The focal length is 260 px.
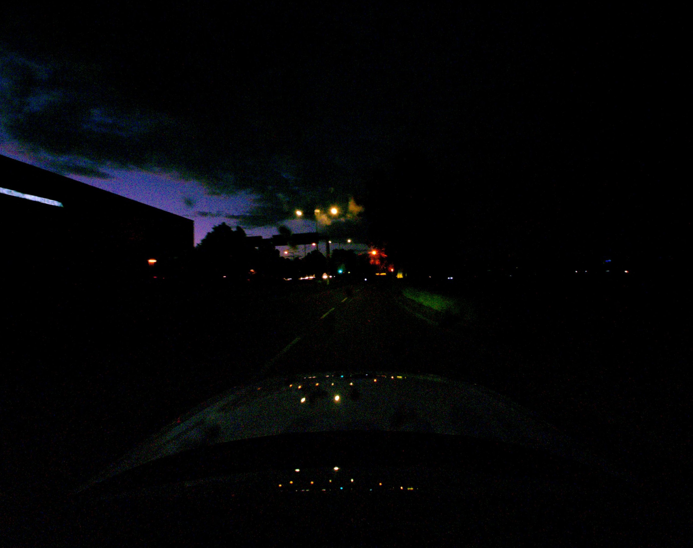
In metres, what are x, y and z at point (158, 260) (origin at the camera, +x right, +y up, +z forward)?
(-38.62, 2.32, 52.04)

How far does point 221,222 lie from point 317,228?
131 feet

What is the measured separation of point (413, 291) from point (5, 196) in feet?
150

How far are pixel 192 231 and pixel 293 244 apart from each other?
124 feet

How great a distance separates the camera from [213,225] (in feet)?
186

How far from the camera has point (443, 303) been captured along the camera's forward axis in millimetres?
8636

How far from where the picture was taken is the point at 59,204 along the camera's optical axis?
34.3 meters

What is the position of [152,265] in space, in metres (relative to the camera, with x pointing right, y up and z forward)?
(-32.84, 1.14, 42.81)

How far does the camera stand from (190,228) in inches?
2401

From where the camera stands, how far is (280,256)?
2866 inches

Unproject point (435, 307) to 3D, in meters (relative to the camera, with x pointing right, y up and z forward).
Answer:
(3.03, -1.27, 9.40)

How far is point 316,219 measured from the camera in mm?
27817

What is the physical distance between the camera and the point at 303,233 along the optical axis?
3814 cm

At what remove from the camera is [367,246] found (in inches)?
1346

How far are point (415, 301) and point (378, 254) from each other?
21.5 meters

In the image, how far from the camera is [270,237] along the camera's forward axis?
37542 millimetres
